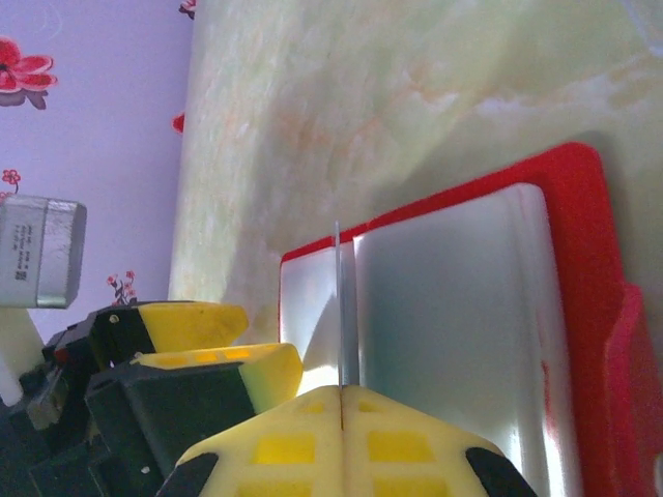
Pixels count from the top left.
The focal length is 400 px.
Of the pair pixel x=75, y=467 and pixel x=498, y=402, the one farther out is pixel x=75, y=467.
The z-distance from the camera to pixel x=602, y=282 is 7.6 centimetres.
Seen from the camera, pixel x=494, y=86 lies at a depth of 10.5 centimetres.
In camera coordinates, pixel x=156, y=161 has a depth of 63.5 centimetres.
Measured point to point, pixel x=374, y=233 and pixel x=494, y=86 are 5.4 centimetres apart.
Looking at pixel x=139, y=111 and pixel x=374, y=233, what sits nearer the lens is pixel x=374, y=233.
